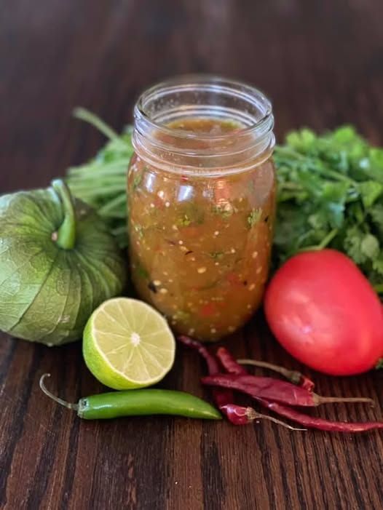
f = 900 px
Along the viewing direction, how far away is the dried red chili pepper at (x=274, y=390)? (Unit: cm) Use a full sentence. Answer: Along the camera's viewing axis, the dried red chili pepper at (x=274, y=390) is 45.4 cm out.
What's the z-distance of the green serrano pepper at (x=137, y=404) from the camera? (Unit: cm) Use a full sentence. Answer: Relative to the camera, the green serrano pepper at (x=137, y=404) sits at a depth of 44.1 cm.
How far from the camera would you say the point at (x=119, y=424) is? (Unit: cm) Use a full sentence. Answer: From the viewpoint of this photo, the point at (x=119, y=424) is 44.5 cm away.
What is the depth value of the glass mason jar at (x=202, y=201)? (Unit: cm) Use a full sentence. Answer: From the lens, the glass mason jar at (x=202, y=201) is about 44.0 cm away.
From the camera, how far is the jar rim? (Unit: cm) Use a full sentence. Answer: Relative to the camera, the jar rim sits at a depth of 48.6 cm.
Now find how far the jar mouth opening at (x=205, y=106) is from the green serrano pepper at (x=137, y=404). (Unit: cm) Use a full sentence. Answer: The distance separating the green serrano pepper at (x=137, y=404) and the jar mouth opening at (x=205, y=106) is roughly 16.5 cm.
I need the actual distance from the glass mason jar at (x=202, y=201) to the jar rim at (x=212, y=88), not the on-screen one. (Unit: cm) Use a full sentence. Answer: The segment joining the glass mason jar at (x=202, y=201) and the jar rim at (x=212, y=88) has a length of 7.9 cm.
